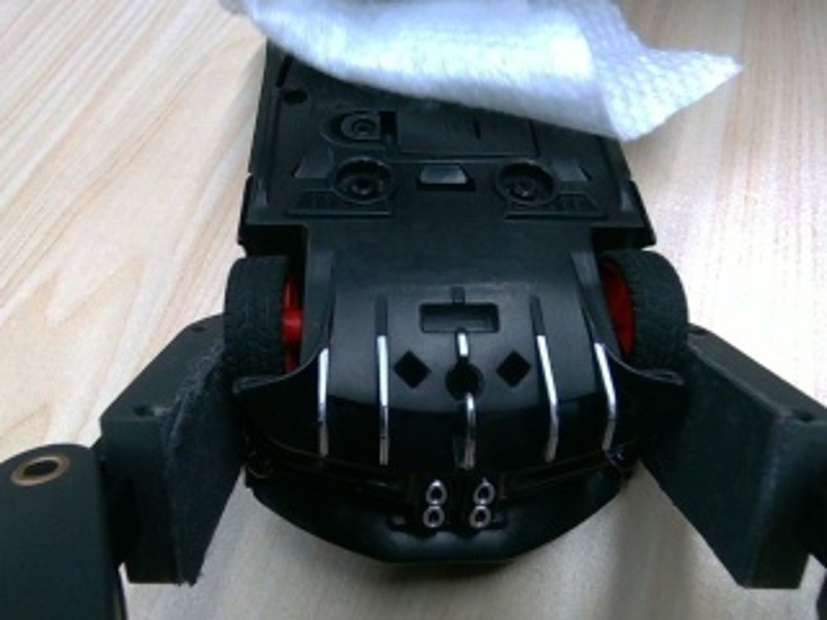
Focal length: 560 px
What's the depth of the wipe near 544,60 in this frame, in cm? 9.1 cm
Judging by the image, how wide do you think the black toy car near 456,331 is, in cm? 6.1 cm
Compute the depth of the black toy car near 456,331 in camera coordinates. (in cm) 7.2 cm
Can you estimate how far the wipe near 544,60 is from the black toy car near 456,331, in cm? 5.0 cm
